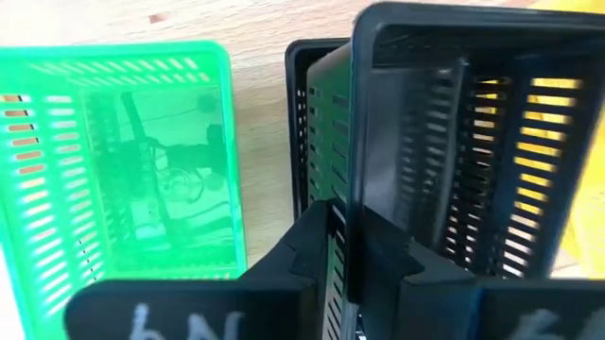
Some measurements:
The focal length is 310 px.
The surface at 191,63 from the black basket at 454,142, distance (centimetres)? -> roughly 14.2 cm
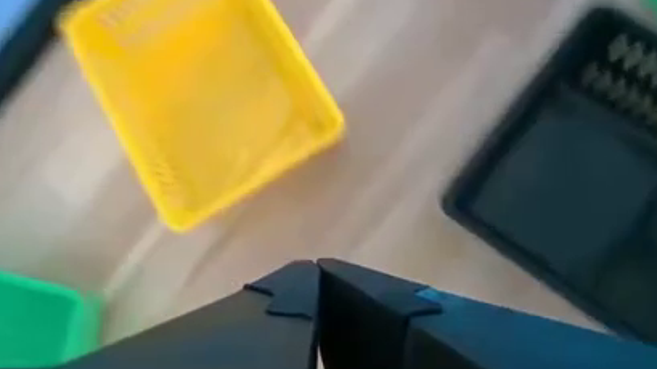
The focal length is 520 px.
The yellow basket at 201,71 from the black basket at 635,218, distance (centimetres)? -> roughly 26.9 cm
